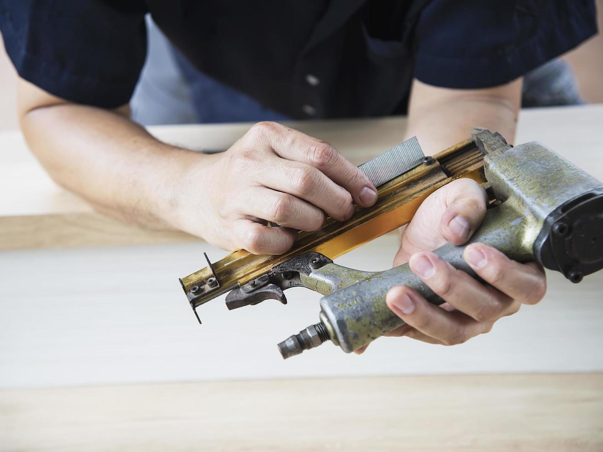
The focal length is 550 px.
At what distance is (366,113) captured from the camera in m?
0.90

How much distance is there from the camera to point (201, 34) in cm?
77

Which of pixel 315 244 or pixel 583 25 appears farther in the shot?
pixel 583 25

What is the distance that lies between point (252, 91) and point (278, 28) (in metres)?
0.17

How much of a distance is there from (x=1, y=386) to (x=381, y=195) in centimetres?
56

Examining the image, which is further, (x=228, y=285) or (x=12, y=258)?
(x=12, y=258)

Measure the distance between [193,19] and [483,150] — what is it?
1.60 feet

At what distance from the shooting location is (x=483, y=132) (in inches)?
16.8

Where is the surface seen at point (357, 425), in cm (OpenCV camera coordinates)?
(6, 23, 63)

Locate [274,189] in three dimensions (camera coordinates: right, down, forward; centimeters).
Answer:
(-2, -3, 42)

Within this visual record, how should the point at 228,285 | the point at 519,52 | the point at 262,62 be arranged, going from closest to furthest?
1. the point at 228,285
2. the point at 519,52
3. the point at 262,62

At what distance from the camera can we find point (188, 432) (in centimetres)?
63

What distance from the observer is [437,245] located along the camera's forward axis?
1.50 ft

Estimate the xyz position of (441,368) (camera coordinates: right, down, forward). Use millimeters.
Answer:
(172, 175, 674)

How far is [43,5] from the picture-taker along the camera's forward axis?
593 mm

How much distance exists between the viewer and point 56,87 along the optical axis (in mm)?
625

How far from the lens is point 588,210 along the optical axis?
33 cm

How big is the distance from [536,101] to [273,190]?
69 centimetres

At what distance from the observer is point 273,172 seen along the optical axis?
42 centimetres

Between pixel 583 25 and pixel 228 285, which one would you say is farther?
pixel 583 25

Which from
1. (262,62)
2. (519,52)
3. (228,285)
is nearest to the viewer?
(228,285)

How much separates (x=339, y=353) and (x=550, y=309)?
25 centimetres

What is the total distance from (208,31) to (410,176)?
463 millimetres
